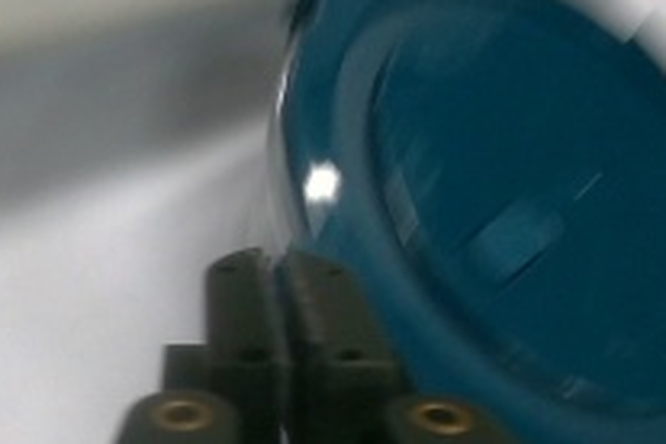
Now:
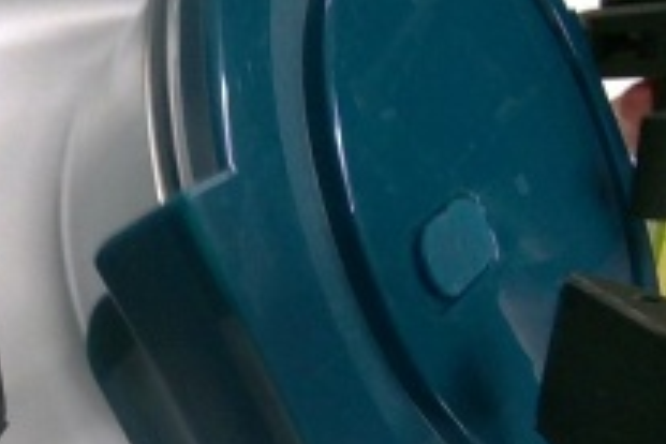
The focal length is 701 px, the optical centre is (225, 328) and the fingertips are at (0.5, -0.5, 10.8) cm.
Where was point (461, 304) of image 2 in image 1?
[520, 279]
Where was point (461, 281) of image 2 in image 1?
[518, 261]
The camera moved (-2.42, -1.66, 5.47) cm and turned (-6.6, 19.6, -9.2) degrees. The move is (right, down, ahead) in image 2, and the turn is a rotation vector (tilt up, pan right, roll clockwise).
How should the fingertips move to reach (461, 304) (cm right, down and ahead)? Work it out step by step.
In image 1: (520, 279)
Lens distortion: small
Without the rotation = (520, 279) rotated by (6.6, -19.6, 9.2) degrees = (277, 230)
Disparity in x = 277 - 461 = -184 px
Pixels from centre = 277 - 225 = 52 px
Depth = (focal length * move right - pixels from centre * move ahead) / disparity = (701 * (-2.42) - 52 * 5.47) / (-184) = (-1696.42 - 284.44) / (-184) = -1980.86 / (-184) = 10.8 cm
Right of the camera = (x - centre x) * depth / focal length = (461 - 225) * 10.8 / 701 = 3.6 cm
Down from the camera = (y - centre y) * depth / focal length = (304 - 328) * 10.8 / 701 = -0.4 cm
Offset = (right, down, depth) - fingertips = (3.6, -0.4, 10.8) - (0.5, -0.5, 10.8) = (3.1, 0.1, 0.0) cm
Between the fingers? maybe
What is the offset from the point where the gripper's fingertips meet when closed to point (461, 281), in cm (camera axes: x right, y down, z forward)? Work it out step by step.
In image 1: (518, 261)
Lens distortion: small
Without the rotation = (518, 261) rotated by (6.6, -19.6, 9.2) degrees = (278, 213)
Disparity in x = 278 - 461 = -183 px
Pixels from centre = 278 - 225 = 53 px
Depth = (focal length * move right - pixels from centre * move ahead) / disparity = (701 * (-2.42) - 53 * 5.47) / (-183) = (-1696.42 - 289.91) / (-183) = -1986.33 / (-183) = 10.9 cm
Right of the camera = (x - centre x) * depth / focal length = (461 - 225) * 10.9 / 701 = 3.7 cm
Down from the camera = (y - centre y) * depth / focal length = (281 - 328) * 10.9 / 701 = -0.7 cm
Offset = (right, down, depth) - fingertips = (3.7, -0.7, 10.9) - (0.5, -0.5, 10.8) = (3.2, -0.2, 0.1) cm
Between the fingers? maybe
